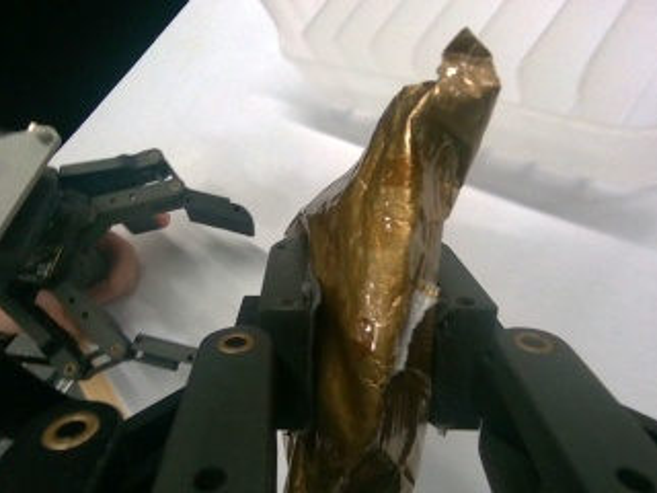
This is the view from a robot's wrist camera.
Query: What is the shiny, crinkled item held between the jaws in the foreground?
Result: A gold foil wrapper
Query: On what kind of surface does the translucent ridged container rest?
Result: A plain white surface
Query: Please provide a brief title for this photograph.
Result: Robotic Gripper Grasping Crinkled Foil
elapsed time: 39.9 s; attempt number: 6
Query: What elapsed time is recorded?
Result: 39.9 s
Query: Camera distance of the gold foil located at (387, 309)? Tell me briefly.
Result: Roughly 7.2cm.
